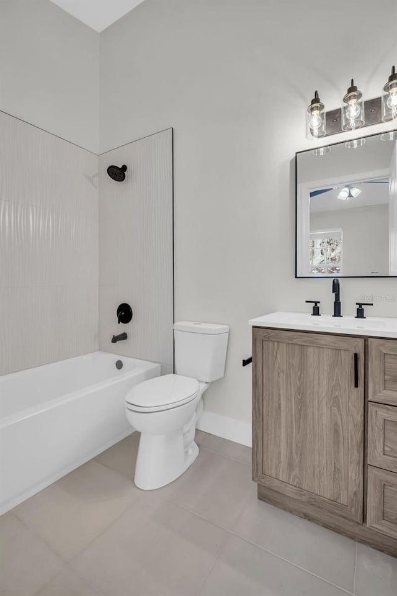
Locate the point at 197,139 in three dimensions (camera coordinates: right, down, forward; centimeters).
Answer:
(-1, -113, 207)

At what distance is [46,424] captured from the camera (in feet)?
4.87

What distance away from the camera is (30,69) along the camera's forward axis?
212cm

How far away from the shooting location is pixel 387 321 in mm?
1382

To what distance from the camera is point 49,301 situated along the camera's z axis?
7.51 ft

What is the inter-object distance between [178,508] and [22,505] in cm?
76

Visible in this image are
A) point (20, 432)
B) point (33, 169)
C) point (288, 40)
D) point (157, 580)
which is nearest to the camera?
point (157, 580)

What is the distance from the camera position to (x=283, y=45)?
5.71 feet

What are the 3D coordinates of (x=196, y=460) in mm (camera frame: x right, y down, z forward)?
(-9, 995, 1771)

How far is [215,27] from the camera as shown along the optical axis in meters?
1.98

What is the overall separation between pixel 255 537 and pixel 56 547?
82cm

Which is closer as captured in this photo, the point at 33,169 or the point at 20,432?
the point at 20,432

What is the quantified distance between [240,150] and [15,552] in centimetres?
234

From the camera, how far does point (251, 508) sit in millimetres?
1398

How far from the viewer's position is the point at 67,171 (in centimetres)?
239

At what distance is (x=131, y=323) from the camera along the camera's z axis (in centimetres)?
247

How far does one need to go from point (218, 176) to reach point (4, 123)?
1508 millimetres

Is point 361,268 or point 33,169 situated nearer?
point 361,268

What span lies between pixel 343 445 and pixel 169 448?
885 mm

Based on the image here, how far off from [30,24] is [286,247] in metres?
2.47

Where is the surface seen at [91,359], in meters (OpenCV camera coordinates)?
(-0.92, 0.52, 2.49)

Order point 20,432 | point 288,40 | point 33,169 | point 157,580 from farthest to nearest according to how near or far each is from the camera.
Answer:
point 33,169 > point 288,40 > point 20,432 > point 157,580

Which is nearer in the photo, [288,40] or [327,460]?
[327,460]
